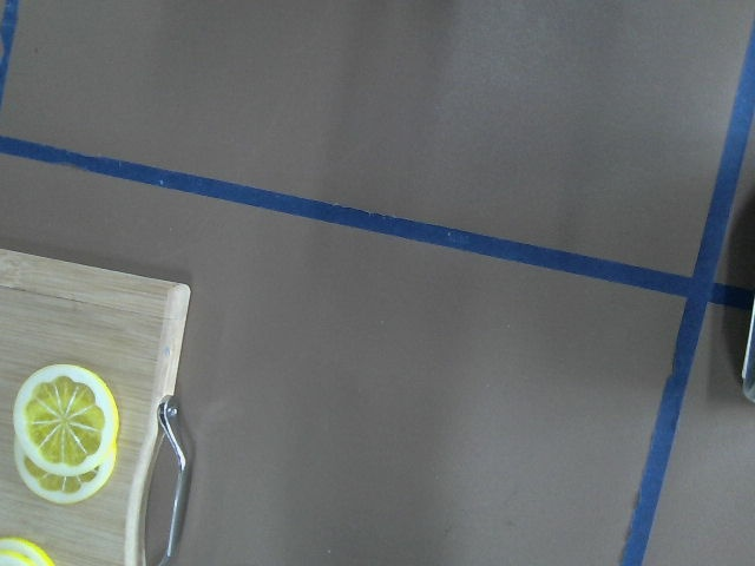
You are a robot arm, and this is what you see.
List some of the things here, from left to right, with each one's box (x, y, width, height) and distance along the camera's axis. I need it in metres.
wooden tray: [0, 250, 190, 316]; 0.284 m
yellow lemon slice: [13, 364, 106, 112]; 0.282 m
yellow lemon slice: [14, 439, 103, 66]; 0.286 m
silver metal object: [157, 395, 33, 171]; 0.287 m

